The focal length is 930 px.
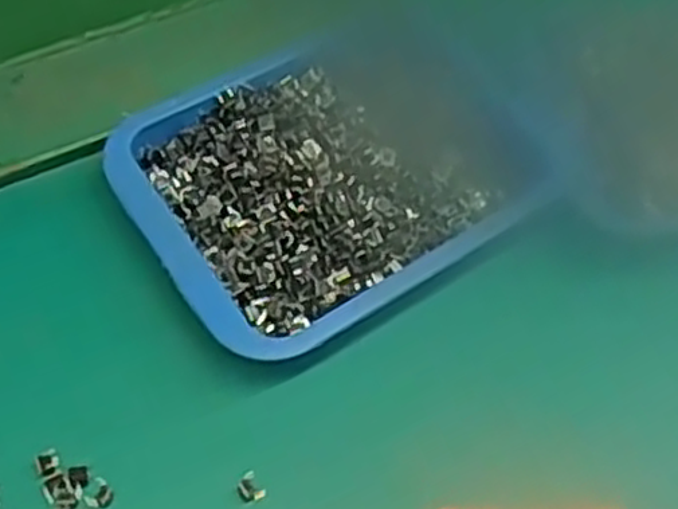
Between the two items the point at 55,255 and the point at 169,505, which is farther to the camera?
the point at 55,255

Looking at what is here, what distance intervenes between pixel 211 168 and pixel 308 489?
0.123m

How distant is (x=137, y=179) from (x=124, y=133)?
0.84 inches

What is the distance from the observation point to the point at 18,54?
0.405 meters

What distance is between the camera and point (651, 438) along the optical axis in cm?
33.4

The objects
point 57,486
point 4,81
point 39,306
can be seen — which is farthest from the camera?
point 4,81

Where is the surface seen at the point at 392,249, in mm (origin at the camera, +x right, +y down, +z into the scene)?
(20, -2, 344)

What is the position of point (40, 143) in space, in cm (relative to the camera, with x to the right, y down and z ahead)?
(-11.8, -4.4, 37.0)

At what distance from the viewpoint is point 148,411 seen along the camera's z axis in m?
0.321

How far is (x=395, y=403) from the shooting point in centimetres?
32.5

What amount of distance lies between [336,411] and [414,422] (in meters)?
0.027

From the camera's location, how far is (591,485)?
32.0cm

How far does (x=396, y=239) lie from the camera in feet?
1.133

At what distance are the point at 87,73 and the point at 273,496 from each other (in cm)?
19.2

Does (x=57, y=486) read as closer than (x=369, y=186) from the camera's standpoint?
Yes

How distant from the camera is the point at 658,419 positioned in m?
0.337

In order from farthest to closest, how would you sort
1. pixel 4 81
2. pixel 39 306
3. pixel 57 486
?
pixel 4 81, pixel 39 306, pixel 57 486

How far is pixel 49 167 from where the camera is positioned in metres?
0.369

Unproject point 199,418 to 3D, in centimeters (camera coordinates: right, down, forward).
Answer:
(-4.8, 5.7, 32.1)

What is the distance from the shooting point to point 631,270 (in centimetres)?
36.4

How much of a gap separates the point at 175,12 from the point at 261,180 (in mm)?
114

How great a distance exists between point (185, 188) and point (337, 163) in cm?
5.7

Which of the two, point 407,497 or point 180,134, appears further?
point 180,134
